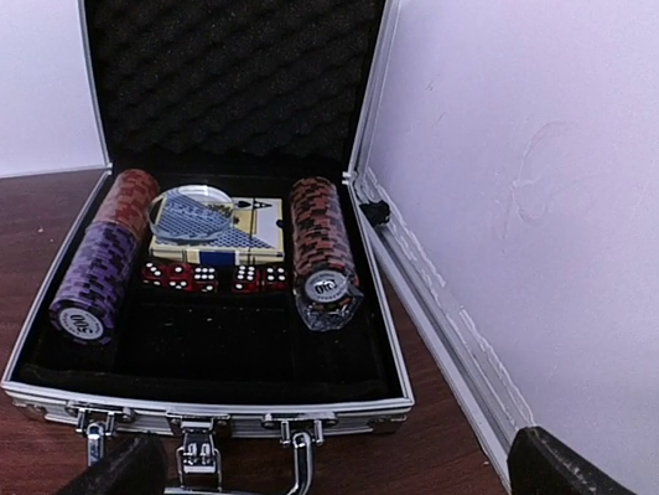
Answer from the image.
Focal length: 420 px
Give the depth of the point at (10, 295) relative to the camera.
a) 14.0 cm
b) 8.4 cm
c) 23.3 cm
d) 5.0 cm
c) 23.3 cm
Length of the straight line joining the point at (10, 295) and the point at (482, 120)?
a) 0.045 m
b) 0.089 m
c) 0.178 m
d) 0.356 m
d) 0.356 m
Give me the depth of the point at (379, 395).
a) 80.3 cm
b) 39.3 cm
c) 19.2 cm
c) 19.2 cm
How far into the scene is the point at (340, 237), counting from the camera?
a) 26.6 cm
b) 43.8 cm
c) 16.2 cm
a) 26.6 cm
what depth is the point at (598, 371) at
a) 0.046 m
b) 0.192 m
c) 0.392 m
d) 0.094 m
b) 0.192 m
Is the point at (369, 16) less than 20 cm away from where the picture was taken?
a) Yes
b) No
b) No
